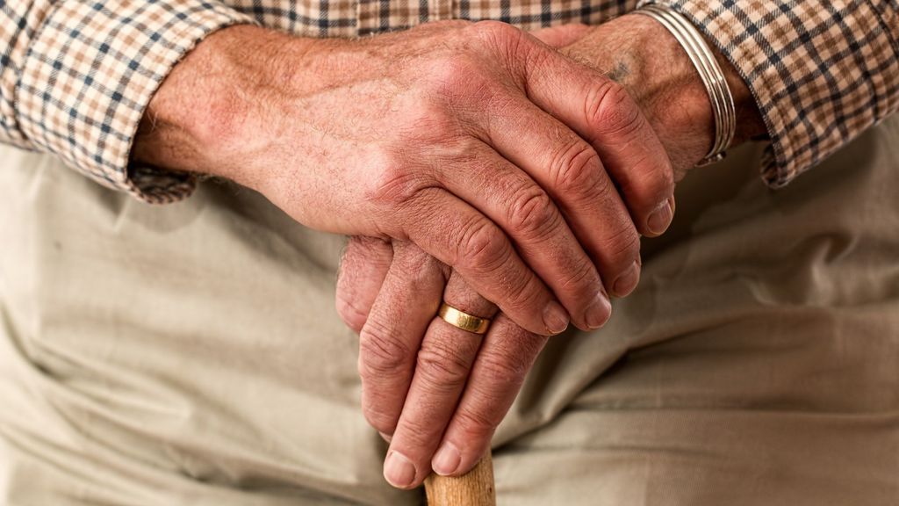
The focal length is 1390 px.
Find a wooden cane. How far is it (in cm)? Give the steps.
Location: (463, 487)
Edge pixels: (427, 495), (492, 480)
Apparent span = √((492 - 427)² + (495 - 480)²) = 67 px
True span ≈ 2.7 cm
Depth = focal length × true span / apparent span = 1390 × 2.7 / 67 = 56.0 cm
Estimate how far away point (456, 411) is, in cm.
55.9
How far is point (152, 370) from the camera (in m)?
0.65
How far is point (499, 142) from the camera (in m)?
0.53
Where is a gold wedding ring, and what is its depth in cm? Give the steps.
Location: (463, 320)
Edge pixels: (439, 311), (486, 328)
Apparent span = √((486 - 439)² + (328 - 311)²) = 50 px
True span ≈ 2.0 cm
Depth = focal length × true span / apparent span = 1390 × 2.0 / 50 = 55.6 cm
